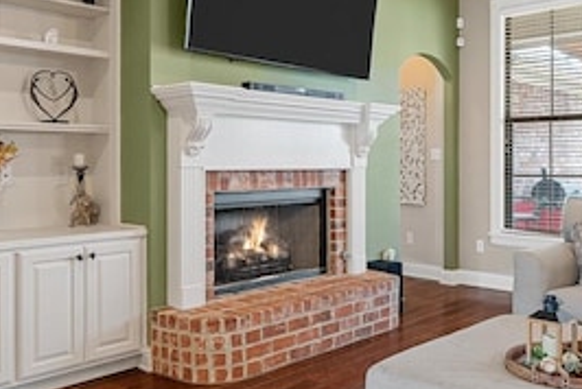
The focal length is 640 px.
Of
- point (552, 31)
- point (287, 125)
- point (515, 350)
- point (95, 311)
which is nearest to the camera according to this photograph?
point (515, 350)

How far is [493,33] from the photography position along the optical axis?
5566 mm

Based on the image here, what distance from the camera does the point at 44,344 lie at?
11.1 feet

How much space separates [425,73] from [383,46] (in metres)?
1.23

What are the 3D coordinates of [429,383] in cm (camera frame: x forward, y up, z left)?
(222, -65, -49)

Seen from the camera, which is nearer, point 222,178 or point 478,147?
point 222,178

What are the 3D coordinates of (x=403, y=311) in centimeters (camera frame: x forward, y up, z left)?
(495, -90, -89)

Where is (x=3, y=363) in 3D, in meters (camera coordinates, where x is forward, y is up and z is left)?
(3.24, -0.79, 1.35)

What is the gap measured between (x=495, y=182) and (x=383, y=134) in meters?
1.19

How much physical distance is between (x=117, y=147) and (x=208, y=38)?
2.77 ft

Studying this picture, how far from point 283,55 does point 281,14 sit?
0.88ft

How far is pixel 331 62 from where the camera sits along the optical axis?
14.8ft

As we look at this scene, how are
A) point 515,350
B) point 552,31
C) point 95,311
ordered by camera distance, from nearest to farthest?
point 515,350 → point 95,311 → point 552,31

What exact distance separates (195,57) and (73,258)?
1.33 m

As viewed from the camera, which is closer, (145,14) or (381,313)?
(145,14)

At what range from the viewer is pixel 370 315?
4279 millimetres

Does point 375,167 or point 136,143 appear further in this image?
point 375,167

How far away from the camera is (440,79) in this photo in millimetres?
5929

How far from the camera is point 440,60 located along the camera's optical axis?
18.6 ft

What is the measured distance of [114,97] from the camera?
3848 mm

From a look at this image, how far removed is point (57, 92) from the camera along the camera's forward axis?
3887 millimetres

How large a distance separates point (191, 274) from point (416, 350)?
1.59m

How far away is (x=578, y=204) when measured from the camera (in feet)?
12.6
